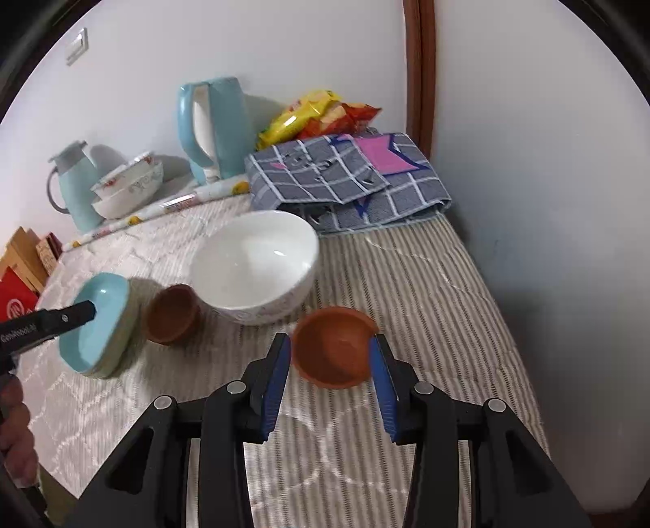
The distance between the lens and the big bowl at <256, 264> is 0.257 m.
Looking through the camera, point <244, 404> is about 0.070 m away.
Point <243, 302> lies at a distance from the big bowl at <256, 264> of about 0.044 m.
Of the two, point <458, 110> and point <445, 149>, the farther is point <445, 149>.
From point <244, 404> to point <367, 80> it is 0.609 m.
